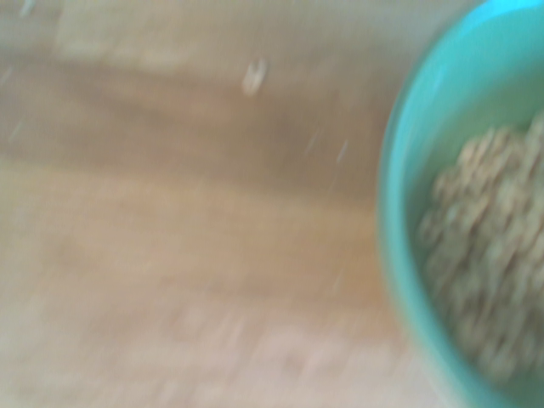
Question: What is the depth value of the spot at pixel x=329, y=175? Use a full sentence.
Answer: The estimated depth of the spot at pixel x=329, y=175 from the camera is 0.234 m.

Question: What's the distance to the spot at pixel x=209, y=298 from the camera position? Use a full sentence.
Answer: Judging by eye, the spot at pixel x=209, y=298 is 0.216 m from the camera.

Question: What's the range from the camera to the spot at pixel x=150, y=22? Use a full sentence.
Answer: In this image, the depth of the spot at pixel x=150, y=22 is roughly 0.239 m.

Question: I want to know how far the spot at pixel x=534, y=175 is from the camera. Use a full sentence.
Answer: The scene depth at the spot at pixel x=534, y=175 is 0.230 m.

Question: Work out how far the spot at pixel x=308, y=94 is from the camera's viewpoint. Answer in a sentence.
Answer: The distance between the camera and the spot at pixel x=308, y=94 comes out to 0.242 m.

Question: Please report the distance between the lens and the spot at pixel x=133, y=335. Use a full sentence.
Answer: Seen from the camera, the spot at pixel x=133, y=335 lies at a depth of 0.210 m.

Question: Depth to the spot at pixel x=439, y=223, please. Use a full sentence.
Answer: Judging by eye, the spot at pixel x=439, y=223 is 0.227 m from the camera.

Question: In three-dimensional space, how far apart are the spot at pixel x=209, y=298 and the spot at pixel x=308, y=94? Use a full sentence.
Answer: The segment joining the spot at pixel x=209, y=298 and the spot at pixel x=308, y=94 has a length of 0.104 m.

